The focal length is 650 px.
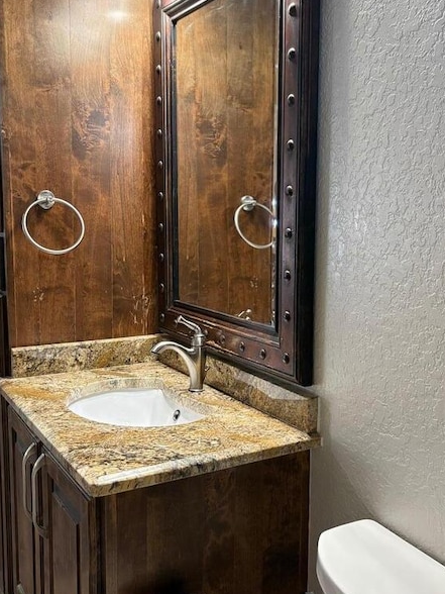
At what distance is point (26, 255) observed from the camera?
1849 mm

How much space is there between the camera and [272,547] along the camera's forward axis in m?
1.40

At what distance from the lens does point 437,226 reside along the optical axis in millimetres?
1064

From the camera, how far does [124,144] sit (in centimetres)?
194

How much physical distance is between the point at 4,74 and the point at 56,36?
180 millimetres

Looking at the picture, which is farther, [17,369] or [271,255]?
[17,369]

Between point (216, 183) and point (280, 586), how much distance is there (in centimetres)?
98

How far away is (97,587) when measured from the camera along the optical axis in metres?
1.22

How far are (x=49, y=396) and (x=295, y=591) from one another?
0.77 meters

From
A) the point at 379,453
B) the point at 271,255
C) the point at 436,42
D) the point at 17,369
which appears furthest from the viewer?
the point at 17,369

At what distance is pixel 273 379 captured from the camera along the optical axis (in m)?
1.53

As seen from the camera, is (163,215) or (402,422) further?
(163,215)

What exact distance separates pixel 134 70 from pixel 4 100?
1.28 ft

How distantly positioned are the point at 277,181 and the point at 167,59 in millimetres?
673

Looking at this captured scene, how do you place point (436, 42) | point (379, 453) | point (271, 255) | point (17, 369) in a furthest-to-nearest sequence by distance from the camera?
point (17, 369) → point (271, 255) → point (379, 453) → point (436, 42)

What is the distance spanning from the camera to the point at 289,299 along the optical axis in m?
1.40

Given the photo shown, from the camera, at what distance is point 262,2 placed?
1449 mm

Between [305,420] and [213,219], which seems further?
[213,219]

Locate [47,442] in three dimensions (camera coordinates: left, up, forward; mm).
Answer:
(367, -307, 1377)

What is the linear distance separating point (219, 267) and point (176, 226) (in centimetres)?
26

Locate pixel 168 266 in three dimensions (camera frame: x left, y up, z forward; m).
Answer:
(0.16, 0.09, 1.96)

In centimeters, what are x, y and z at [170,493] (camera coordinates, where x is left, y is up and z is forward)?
(10, -38, 125)

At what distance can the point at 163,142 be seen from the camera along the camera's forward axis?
6.29 ft
